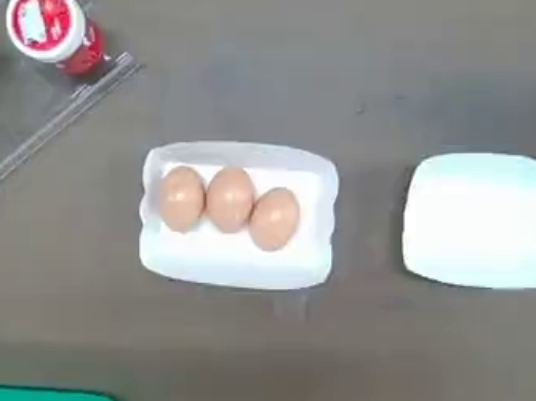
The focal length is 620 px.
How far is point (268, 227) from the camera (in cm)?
54.6
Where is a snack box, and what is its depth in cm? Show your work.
Position in the image: (492, 219)
Edge pixels: (484, 288), (496, 154)
Apparent size = √((496 − 484)² + (288 − 154)²) = 135 px
Real size ≈ 11.7 cm
Depth = focal length × real size / apparent size = 620 × 11.7 / 135 = 53.7 cm
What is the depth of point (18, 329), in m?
0.601
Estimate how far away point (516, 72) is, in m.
0.553
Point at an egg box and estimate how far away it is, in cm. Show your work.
Position in the image: (237, 264)
Edge pixels: (139, 206), (334, 223)
Apparent size = √((334 − 139)² + (223 − 206)²) = 196 px
Real size ≈ 17.6 cm
Depth = focal length × real size / apparent size = 620 × 17.6 / 196 = 55.7 cm
